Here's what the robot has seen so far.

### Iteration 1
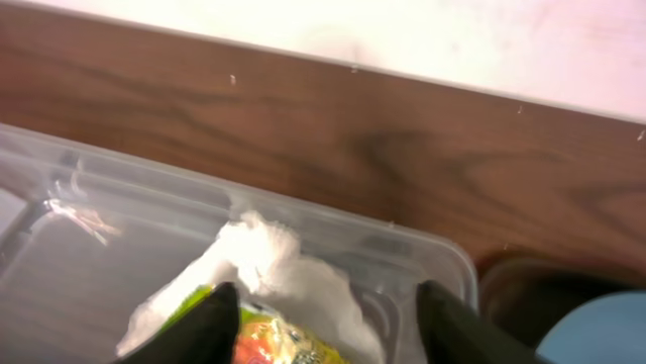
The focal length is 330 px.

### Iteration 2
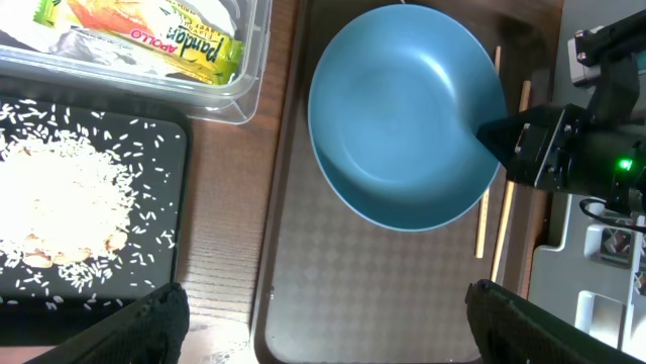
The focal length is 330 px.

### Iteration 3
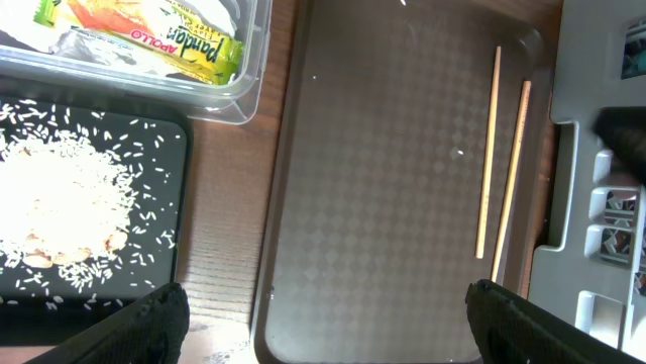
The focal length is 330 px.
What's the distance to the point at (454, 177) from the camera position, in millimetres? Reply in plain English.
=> Its depth is about 366 mm.
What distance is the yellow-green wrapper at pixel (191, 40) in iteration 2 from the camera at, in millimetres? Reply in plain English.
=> Roughly 266 mm.
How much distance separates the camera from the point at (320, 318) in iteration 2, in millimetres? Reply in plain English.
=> That's 328 mm.
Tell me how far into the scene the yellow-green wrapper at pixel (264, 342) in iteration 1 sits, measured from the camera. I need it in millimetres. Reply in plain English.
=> Around 191 mm.
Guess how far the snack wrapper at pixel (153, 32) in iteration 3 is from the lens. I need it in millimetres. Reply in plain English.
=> Looks like 255 mm.
